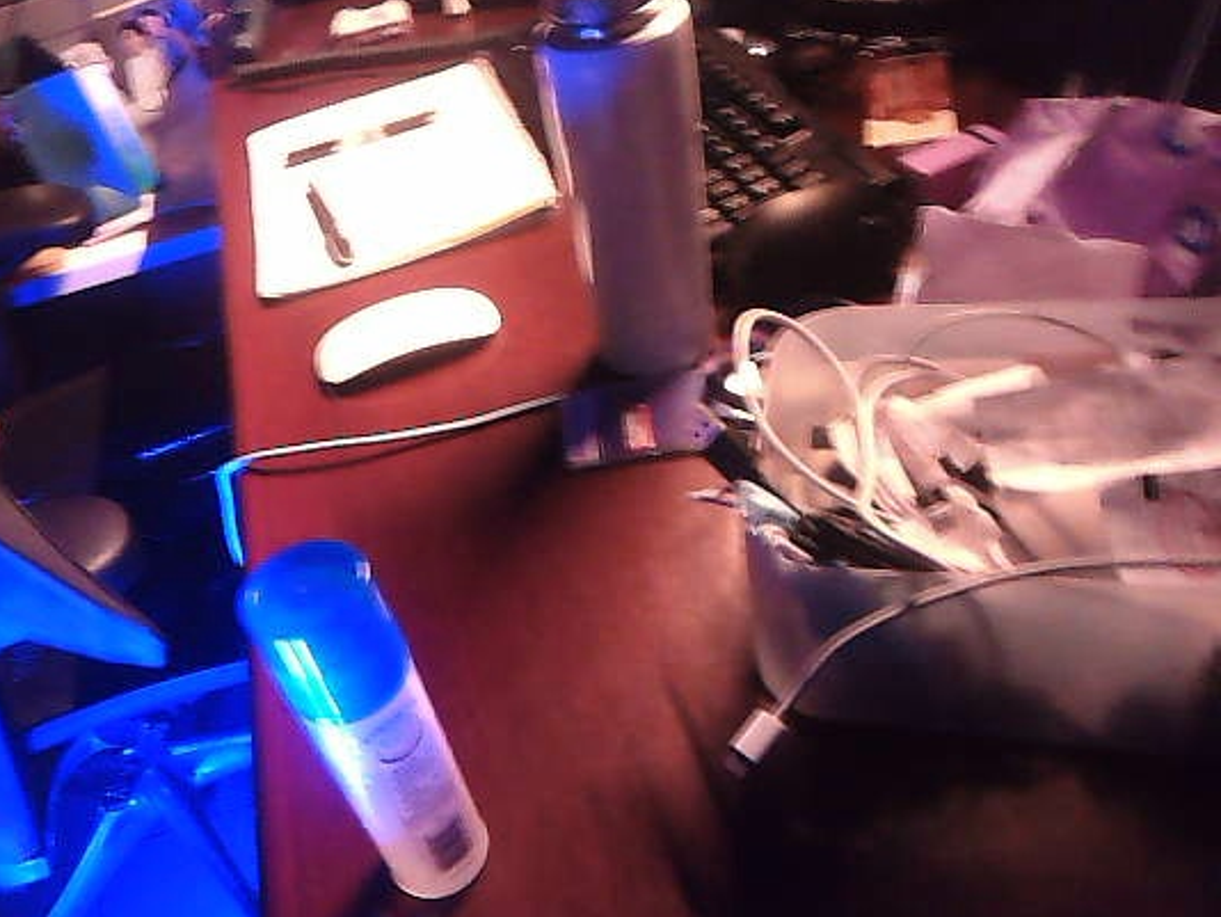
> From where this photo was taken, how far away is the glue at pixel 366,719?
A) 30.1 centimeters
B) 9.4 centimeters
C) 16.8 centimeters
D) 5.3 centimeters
A) 30.1 centimeters
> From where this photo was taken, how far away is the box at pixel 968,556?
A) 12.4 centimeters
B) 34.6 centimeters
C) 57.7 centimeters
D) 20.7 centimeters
B) 34.6 centimeters
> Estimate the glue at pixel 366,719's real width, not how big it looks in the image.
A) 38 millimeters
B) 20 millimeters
A) 38 millimeters
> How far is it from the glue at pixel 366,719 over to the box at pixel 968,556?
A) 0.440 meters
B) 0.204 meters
B) 0.204 meters
